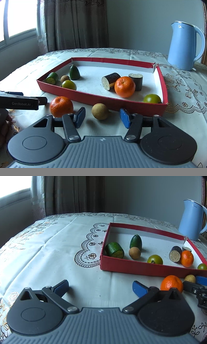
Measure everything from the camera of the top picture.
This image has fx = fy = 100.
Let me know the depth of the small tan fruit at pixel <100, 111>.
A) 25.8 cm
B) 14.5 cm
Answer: B
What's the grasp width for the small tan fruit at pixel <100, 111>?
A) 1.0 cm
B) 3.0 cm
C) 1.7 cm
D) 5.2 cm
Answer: B
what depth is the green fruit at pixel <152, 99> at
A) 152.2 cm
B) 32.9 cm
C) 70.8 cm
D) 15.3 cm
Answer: D
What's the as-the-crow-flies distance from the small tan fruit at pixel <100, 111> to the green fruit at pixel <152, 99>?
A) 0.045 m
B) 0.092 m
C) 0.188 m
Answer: B
